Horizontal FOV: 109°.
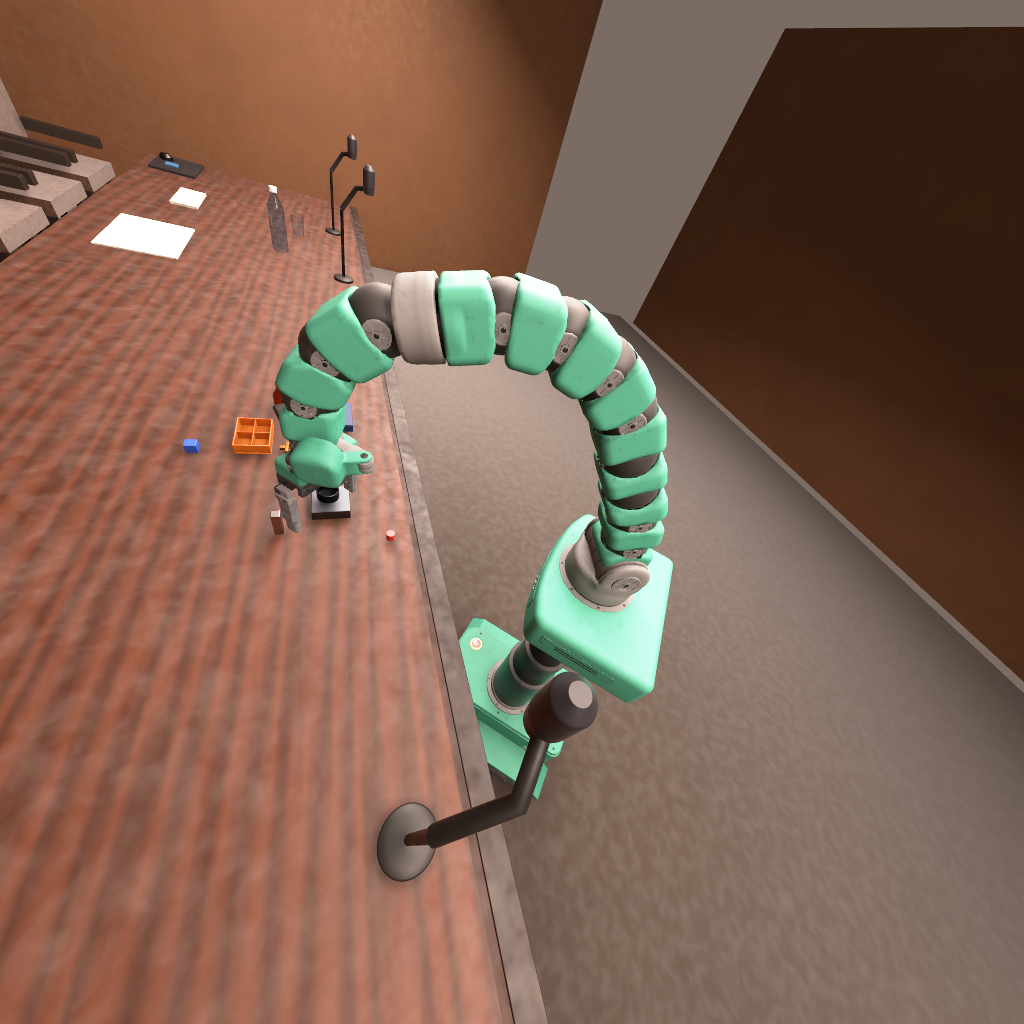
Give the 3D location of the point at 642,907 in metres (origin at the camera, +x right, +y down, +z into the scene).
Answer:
(0.445, 1.349, 1.237)

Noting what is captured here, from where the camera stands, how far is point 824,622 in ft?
8.162

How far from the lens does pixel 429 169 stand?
3813 millimetres

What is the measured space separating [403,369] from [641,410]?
2970mm

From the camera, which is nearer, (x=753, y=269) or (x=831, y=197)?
(x=831, y=197)

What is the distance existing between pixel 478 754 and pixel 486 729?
2.232 feet

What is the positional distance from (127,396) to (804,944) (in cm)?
289.1

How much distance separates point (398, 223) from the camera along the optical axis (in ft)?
13.360

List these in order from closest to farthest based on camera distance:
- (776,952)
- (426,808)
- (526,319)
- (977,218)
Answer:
(526,319), (426,808), (776,952), (977,218)

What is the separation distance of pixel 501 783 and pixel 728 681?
1340 mm

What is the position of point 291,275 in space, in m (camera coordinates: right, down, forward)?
(-1.139, -1.222, 1.874)

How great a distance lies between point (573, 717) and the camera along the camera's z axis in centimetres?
33.1

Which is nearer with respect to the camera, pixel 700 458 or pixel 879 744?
pixel 879 744

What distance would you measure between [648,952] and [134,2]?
622.1 centimetres

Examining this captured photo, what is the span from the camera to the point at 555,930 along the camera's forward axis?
1140 mm

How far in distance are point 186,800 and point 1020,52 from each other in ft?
19.460

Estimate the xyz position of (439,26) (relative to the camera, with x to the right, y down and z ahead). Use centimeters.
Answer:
(-62.8, -420.5, 314.2)

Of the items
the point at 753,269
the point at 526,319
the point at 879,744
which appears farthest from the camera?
the point at 753,269

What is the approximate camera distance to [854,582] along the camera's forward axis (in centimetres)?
291.8

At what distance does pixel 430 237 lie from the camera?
4262 mm

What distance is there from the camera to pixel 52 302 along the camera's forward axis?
122.7cm

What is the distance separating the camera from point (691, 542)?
2.635 metres

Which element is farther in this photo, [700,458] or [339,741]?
[700,458]
